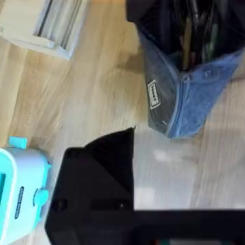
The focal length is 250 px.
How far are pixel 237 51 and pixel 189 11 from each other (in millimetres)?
114

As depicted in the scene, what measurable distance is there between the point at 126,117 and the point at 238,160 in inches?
6.93

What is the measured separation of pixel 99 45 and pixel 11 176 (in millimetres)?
245

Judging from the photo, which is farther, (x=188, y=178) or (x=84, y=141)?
(x=84, y=141)

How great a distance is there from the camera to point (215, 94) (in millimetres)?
314

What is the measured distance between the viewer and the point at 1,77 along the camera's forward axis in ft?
1.516

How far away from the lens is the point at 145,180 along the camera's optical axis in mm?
370

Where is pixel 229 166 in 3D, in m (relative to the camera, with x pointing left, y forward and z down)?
(-0.150, 0.342, 0.062)

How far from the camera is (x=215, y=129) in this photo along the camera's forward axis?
1.158 ft

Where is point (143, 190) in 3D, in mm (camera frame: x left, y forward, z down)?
(-32, 369, 102)

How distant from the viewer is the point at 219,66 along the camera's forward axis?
279 millimetres

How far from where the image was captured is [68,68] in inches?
16.89

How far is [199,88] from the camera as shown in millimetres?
290

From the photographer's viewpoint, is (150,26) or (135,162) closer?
(150,26)

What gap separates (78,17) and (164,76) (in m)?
0.216

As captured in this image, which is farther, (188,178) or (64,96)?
(64,96)

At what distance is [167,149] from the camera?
0.368 m
